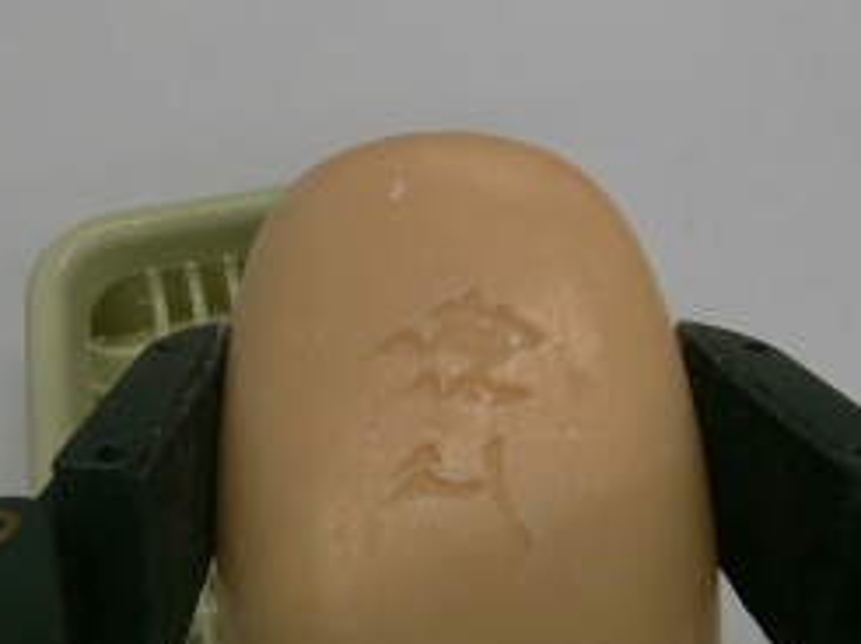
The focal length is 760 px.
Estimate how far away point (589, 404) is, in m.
0.072
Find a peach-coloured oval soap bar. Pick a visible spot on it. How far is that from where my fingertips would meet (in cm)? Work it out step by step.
Where the fingertips would meet: pixel (436, 383), depth ≈ 11.4 cm
Peach-coloured oval soap bar: pixel (467, 551), depth ≈ 6.6 cm
Ahead = object depth - fingertip depth = 6.6 - 11.4 = -4.8 cm
Right of the fingertips ≈ -0.1 cm
Down from the fingertips ≈ 1.1 cm
Straight-line distance = √(ahead² + right² + down²) = √((-4.8)² + (-0.1)² + 1.1²) = 4.9 cm
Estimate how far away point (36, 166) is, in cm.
21.2
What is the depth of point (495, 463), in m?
0.068
